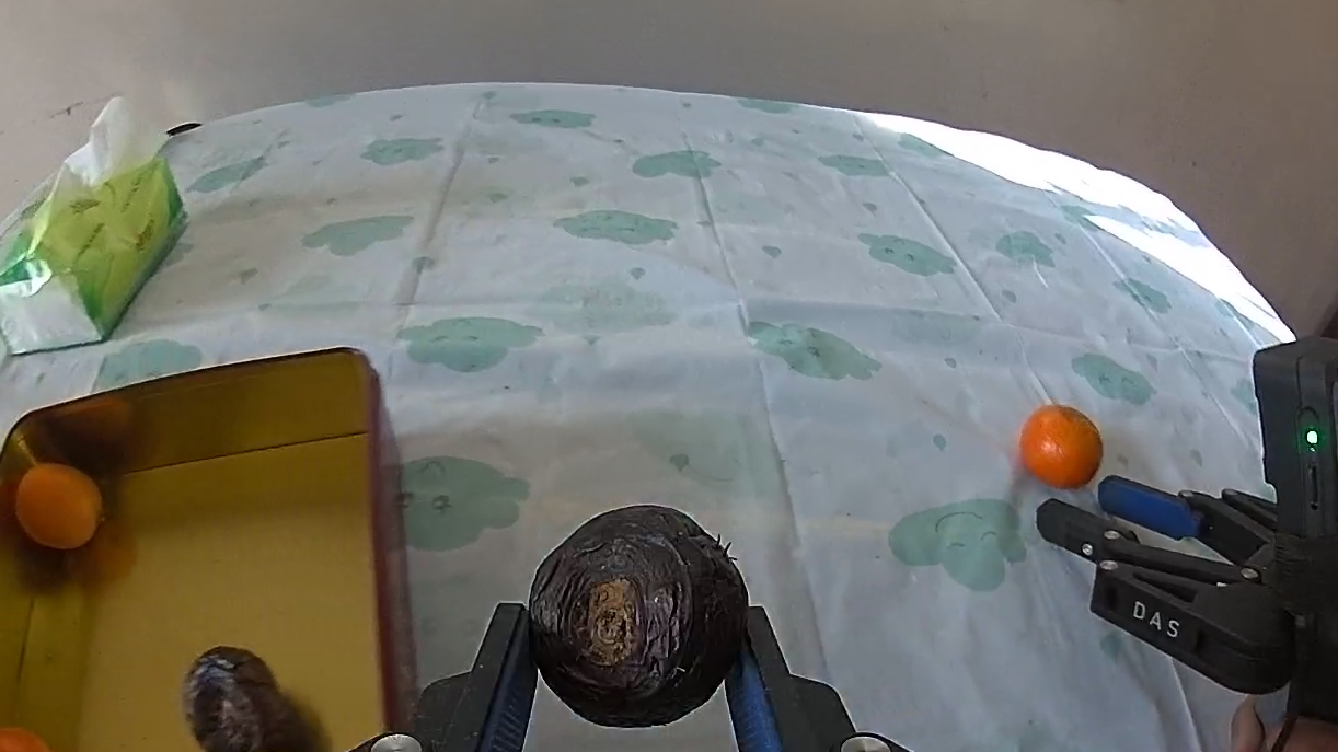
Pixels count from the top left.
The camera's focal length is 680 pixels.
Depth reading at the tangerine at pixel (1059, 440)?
The tangerine at pixel (1059, 440) sits about 254 mm away.
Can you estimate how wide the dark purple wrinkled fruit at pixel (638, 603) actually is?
Close to 37 mm.
